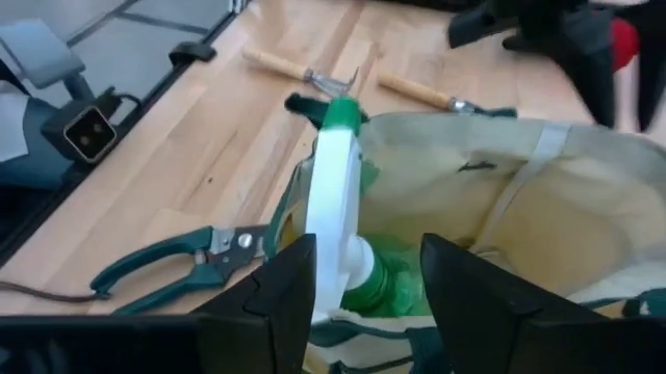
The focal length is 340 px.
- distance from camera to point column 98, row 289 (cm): 25
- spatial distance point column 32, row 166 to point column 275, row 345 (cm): 81
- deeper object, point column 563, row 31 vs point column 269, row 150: point column 269, row 150
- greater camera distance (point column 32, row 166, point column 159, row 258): point column 32, row 166
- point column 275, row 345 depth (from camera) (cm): 6
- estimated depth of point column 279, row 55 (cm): 46
